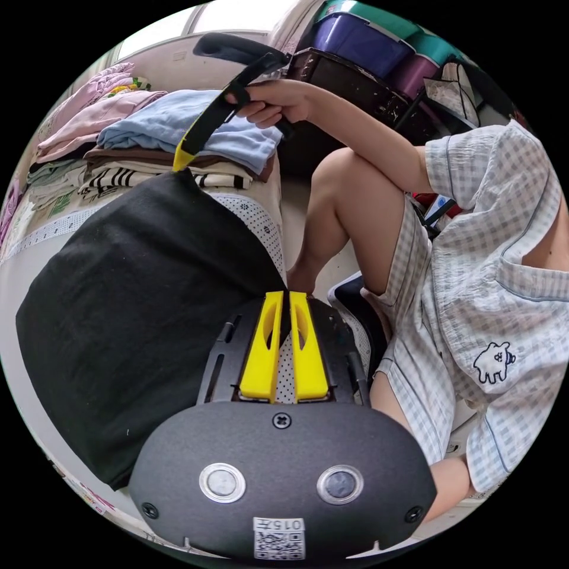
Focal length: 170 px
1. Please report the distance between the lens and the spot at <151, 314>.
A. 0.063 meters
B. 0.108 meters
B.
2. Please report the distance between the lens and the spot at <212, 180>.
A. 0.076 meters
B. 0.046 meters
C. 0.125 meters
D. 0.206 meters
D.
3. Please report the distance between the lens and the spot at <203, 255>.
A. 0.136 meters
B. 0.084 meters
A.
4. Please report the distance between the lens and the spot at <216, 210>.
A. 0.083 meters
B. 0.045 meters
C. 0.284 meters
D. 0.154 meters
D.
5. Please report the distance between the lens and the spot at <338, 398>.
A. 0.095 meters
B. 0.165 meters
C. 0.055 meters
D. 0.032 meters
C.
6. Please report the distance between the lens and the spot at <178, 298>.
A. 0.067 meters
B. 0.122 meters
B.
